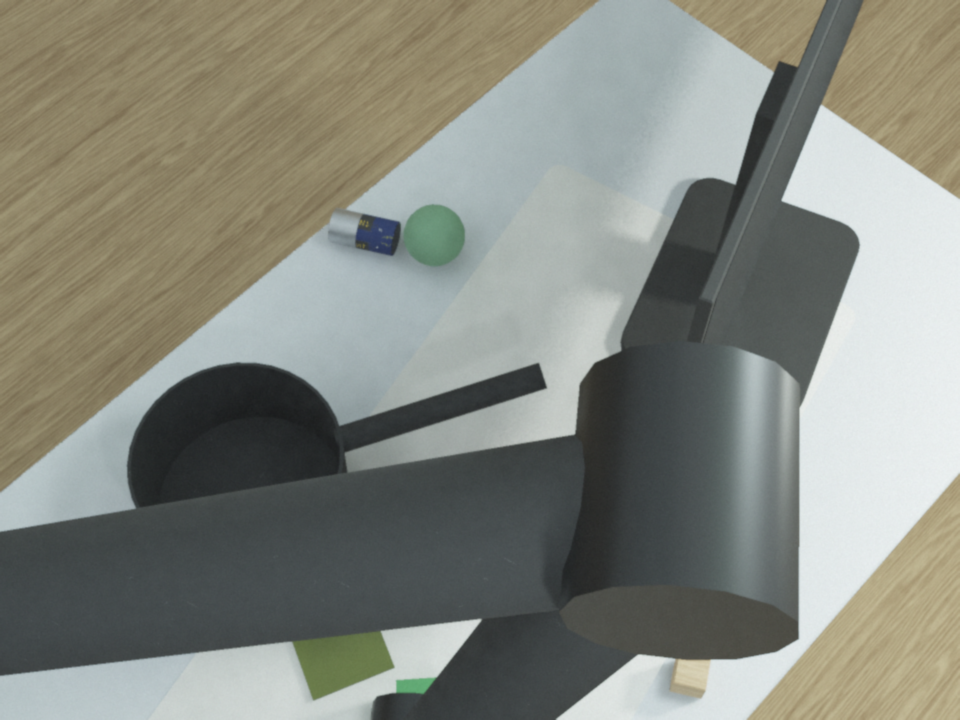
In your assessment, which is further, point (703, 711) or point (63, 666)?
point (703, 711)

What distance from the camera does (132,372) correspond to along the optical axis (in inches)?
75.16

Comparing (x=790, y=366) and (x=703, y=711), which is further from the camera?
(x=790, y=366)

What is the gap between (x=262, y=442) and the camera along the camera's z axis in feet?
3.81

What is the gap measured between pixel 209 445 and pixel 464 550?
0.77 metres

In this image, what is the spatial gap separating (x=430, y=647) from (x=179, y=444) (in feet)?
0.91

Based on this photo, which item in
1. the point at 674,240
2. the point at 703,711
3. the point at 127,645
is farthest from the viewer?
the point at 674,240

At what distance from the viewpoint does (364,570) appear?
44.4cm

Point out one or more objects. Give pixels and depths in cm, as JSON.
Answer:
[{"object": "battery", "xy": [364, 231], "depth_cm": 123.4}, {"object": "block", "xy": [690, 677], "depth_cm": 104.6}]

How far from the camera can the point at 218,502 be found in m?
0.48

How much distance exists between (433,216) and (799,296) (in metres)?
0.34

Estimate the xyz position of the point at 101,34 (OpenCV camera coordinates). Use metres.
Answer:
(-0.619, -0.533, 2.202)

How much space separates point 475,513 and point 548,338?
0.79 metres

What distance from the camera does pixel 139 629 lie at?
1.581 feet

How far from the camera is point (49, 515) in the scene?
3.727 ft

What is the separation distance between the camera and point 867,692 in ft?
5.56

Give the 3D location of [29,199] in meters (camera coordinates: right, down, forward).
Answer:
(-0.686, -0.244, 2.049)

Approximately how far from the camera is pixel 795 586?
1.314 feet
